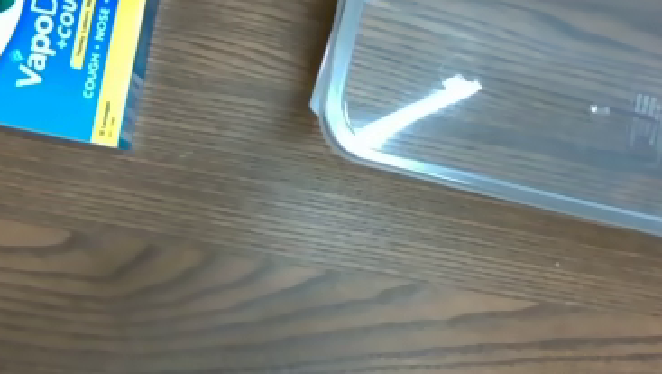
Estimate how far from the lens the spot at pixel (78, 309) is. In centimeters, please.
29.4 cm
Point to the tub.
(561, 71)
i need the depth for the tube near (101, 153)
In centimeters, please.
I can't spot any tube.
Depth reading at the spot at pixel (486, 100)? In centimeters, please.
32.5 cm
